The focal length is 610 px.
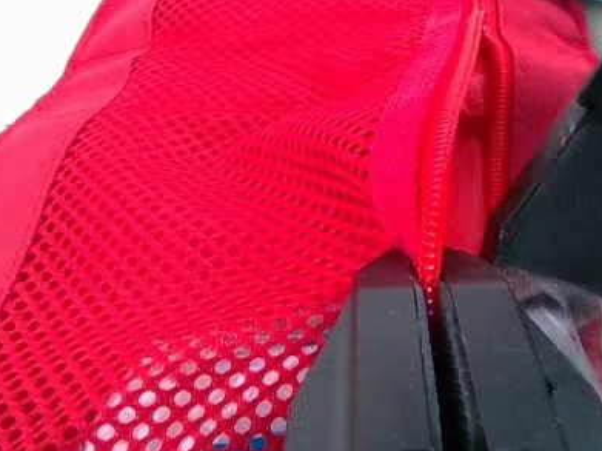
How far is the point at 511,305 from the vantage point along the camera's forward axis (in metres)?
0.070

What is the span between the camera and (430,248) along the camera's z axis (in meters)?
0.081

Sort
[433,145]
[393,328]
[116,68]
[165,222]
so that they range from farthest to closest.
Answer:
[116,68] → [165,222] → [433,145] → [393,328]

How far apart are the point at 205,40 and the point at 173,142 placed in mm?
52

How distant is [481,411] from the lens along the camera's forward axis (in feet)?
0.195

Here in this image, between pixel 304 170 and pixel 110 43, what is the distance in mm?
113

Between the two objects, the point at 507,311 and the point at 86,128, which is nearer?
the point at 507,311

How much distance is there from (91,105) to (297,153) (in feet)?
0.255

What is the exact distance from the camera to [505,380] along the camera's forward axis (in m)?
0.062

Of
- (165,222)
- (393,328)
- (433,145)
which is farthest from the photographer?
(165,222)

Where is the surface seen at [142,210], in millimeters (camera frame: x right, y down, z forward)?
(-35, -3, 139)

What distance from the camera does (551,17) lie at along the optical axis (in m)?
0.180

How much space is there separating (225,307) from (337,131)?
1.61 inches

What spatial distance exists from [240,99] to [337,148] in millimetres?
58

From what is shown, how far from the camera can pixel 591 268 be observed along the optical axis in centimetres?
11.5

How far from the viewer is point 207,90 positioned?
17.4 centimetres

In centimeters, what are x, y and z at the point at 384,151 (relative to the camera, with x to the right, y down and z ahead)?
(1.5, -1.3, 10.5)

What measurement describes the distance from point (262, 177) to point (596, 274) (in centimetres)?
7.3

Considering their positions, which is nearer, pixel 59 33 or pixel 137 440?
pixel 137 440

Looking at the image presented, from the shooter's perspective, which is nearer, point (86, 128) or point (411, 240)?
point (411, 240)

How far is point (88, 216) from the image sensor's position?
0.471ft

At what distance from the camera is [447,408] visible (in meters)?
0.066

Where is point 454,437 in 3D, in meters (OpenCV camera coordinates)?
(0.016, 0.022, 0.062)
